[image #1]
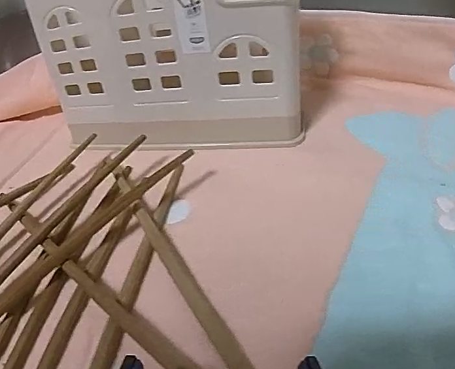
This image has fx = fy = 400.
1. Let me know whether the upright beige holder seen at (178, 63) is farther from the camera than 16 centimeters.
Yes
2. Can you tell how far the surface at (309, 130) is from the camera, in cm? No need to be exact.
30
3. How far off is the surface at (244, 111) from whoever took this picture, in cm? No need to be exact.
28
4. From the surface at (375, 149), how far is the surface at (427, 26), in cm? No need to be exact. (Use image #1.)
15
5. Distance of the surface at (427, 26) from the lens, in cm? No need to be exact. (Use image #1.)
32
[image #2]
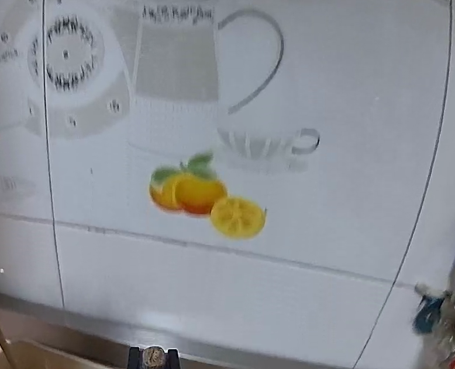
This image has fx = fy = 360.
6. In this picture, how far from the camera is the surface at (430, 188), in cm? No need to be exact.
27
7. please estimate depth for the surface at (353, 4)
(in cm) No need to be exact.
24
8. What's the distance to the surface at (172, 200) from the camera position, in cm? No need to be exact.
30
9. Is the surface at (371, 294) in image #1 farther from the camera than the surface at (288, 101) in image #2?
No
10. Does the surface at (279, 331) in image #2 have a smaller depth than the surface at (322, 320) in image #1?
No
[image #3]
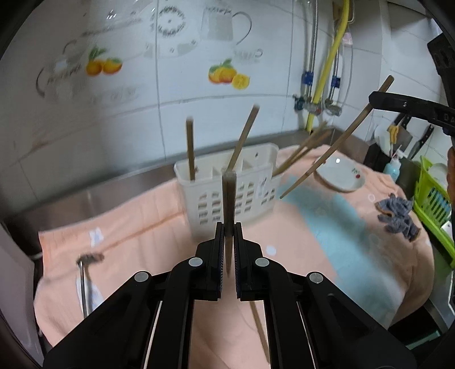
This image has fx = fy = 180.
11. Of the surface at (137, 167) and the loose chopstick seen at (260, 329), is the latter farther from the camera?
No
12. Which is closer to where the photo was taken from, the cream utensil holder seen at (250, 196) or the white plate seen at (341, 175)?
cream utensil holder
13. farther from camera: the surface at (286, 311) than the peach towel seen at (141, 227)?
No
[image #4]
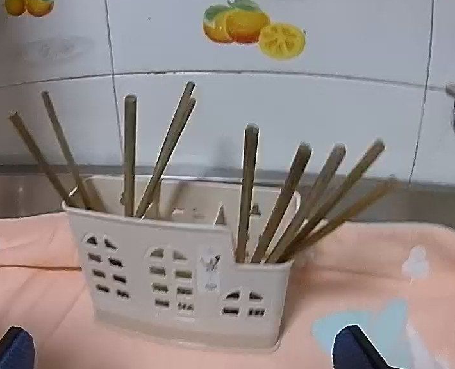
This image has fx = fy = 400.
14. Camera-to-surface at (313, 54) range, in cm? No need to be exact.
37
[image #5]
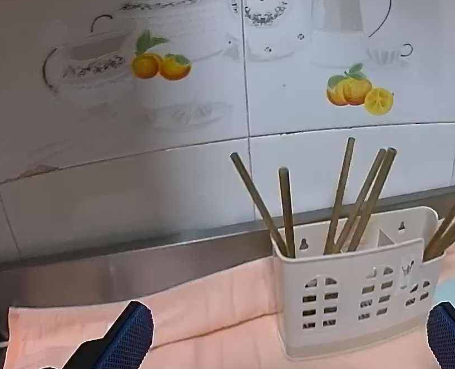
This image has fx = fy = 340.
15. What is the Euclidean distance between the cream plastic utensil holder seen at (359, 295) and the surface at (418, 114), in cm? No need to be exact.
28
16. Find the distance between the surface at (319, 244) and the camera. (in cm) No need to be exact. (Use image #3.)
31
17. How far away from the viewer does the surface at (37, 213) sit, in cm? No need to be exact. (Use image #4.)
46
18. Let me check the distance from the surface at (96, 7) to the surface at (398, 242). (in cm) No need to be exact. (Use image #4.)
41
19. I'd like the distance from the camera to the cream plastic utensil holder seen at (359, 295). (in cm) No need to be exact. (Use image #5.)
31
